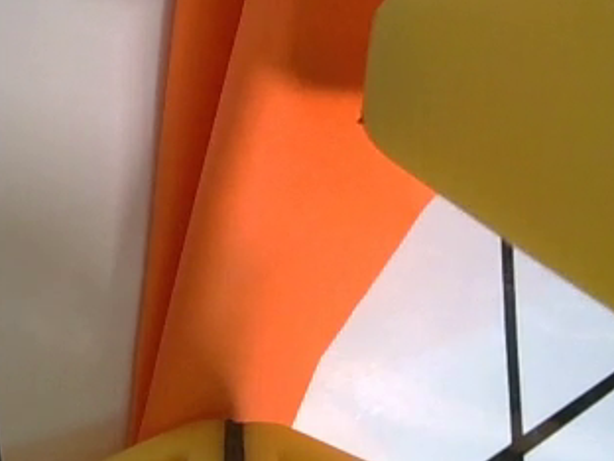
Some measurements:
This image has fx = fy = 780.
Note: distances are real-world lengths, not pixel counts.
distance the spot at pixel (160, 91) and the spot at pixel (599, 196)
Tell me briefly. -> Straight line: 0.051 m.
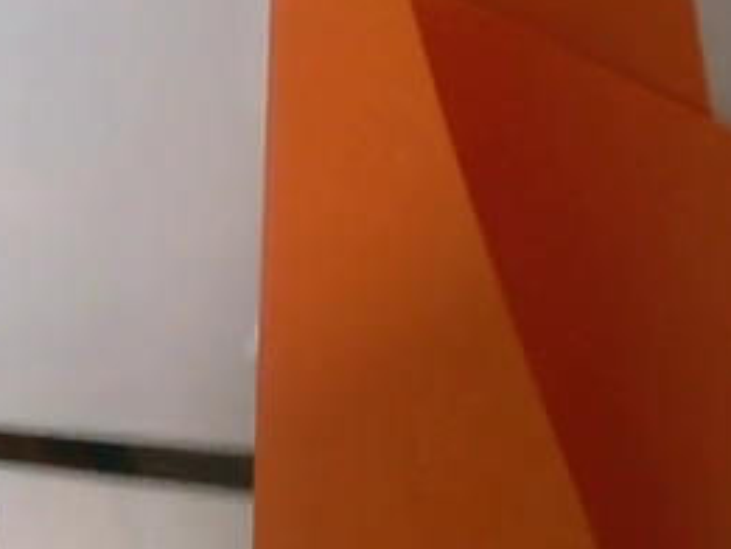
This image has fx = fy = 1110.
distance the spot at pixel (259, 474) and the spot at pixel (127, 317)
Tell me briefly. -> Straight line: 0.021 m.
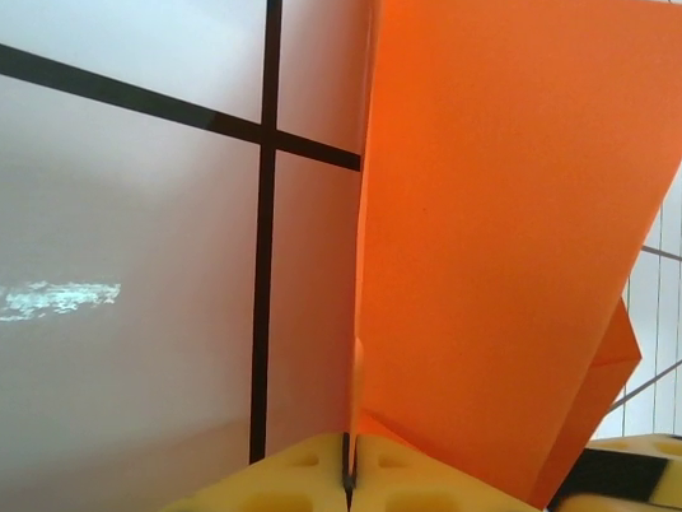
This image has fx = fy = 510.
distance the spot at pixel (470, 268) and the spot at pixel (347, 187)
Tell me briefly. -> Straight line: 0.035 m.
